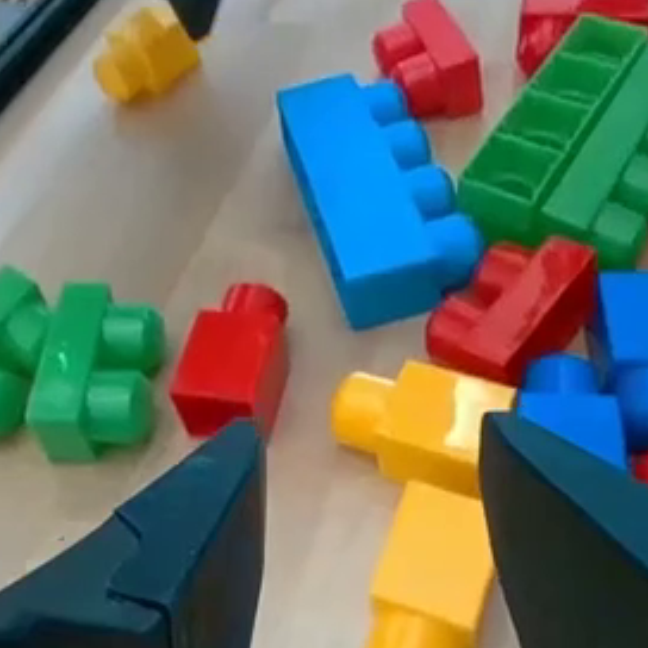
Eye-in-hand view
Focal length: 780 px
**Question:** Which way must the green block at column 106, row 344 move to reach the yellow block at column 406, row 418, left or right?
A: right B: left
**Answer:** A

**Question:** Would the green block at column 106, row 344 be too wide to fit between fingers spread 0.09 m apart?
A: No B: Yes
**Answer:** A

